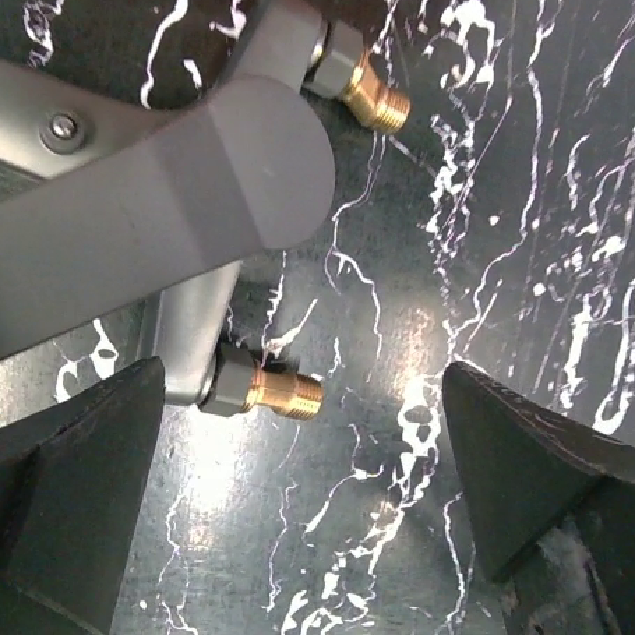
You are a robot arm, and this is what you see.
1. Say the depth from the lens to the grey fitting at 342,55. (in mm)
Roughly 221 millimetres from the viewpoint.
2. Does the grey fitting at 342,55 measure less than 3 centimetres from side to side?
yes
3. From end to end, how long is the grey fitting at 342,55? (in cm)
It's 3.0 centimetres long.
